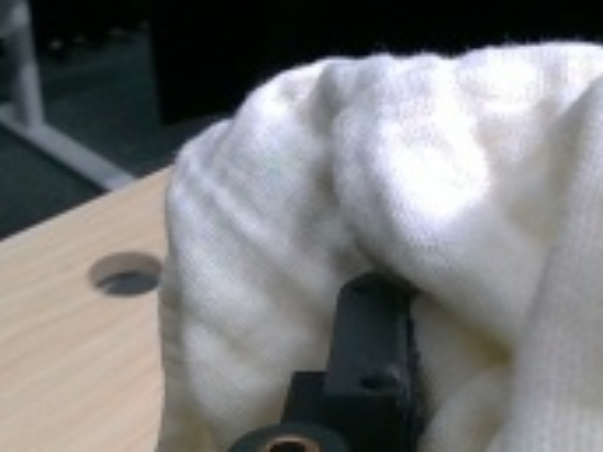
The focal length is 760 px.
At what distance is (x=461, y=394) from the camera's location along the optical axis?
0.285 feet

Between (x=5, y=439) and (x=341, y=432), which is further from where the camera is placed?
(x=5, y=439)

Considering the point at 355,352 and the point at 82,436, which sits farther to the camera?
the point at 82,436

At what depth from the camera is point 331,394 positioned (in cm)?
8.1

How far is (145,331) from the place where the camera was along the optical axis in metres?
0.483

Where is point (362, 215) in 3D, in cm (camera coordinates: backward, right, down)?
(-10.4, 0.9, -0.1)

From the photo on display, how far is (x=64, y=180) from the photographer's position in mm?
1841

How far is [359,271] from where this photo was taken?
11.4 centimetres

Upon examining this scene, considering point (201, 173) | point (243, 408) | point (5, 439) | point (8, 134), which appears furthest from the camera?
point (8, 134)

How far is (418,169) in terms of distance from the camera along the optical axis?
0.098 m

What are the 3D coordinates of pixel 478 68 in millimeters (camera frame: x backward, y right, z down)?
(-105, 25, -22)

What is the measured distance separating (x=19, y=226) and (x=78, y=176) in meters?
0.217

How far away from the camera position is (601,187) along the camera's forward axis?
76mm

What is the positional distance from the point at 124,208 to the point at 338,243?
493 millimetres

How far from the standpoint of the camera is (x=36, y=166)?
73.89 inches

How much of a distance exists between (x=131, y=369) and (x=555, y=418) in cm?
41.2

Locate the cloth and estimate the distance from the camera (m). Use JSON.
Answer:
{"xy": [503, 247], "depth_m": 0.088}

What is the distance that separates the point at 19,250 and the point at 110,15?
2.089 metres
